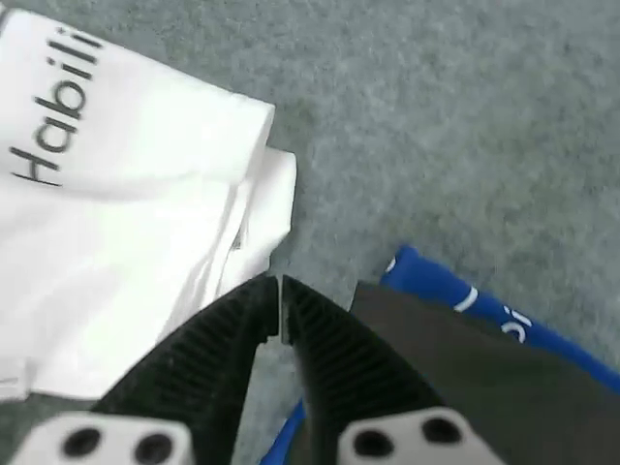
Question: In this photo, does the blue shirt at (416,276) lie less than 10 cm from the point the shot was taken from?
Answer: no

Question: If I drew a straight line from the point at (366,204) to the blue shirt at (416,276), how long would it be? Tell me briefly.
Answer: Somewhere around 4.2 cm.

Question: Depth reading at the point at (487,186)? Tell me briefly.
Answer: Around 22.6 cm.

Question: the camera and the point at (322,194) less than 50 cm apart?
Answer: yes

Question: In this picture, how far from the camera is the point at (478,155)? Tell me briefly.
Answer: It's about 22.5 cm away.

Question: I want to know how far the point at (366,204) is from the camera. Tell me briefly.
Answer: 21.6 cm or so.

